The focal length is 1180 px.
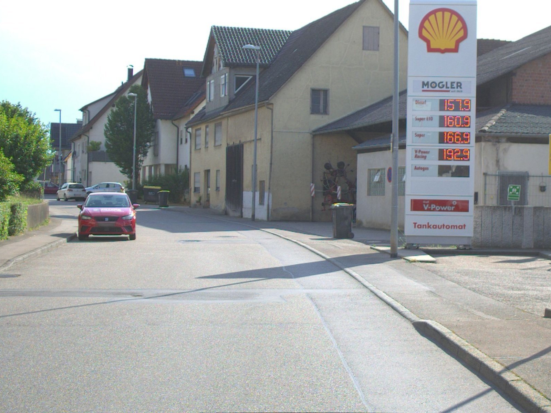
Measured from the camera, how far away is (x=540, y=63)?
1770 inches

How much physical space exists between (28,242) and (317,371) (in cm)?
2200

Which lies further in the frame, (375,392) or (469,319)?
(469,319)

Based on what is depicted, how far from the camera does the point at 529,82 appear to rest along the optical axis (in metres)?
45.1

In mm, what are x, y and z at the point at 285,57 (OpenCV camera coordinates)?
(549, -8405, 66821)

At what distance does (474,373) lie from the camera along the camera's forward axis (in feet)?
32.5

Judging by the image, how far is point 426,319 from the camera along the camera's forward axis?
14120 mm

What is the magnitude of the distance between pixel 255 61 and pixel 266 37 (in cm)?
322

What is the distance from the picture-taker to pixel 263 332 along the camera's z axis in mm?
13244

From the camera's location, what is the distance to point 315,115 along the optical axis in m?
56.5

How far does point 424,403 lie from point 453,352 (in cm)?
284

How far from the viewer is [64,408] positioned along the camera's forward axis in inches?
333

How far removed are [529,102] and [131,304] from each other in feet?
103

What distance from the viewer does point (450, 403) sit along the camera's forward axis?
8.60 meters

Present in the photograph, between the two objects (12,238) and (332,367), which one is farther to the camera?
(12,238)

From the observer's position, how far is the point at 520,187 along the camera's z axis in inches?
1163

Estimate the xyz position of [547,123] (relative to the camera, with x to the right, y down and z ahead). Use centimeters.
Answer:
(896, -272, 3871)

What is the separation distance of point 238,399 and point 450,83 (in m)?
21.4

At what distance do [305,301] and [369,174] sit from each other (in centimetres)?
2985

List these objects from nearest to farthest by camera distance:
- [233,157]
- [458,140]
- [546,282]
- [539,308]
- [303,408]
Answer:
1. [303,408]
2. [539,308]
3. [546,282]
4. [458,140]
5. [233,157]

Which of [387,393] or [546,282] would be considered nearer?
[387,393]

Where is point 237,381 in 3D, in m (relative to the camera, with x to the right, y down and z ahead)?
(-0.31, 1.42, 9.63)

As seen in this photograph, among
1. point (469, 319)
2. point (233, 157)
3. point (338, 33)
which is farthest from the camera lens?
point (233, 157)
